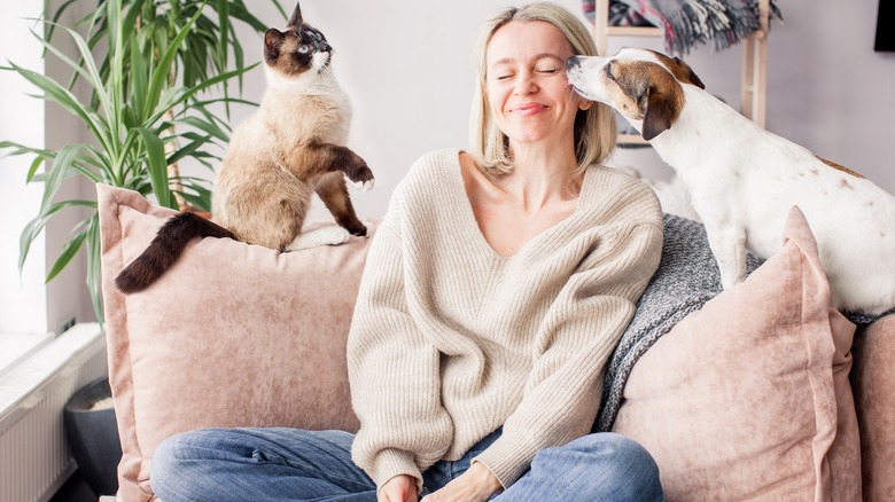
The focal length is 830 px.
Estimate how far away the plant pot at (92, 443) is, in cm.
202.9
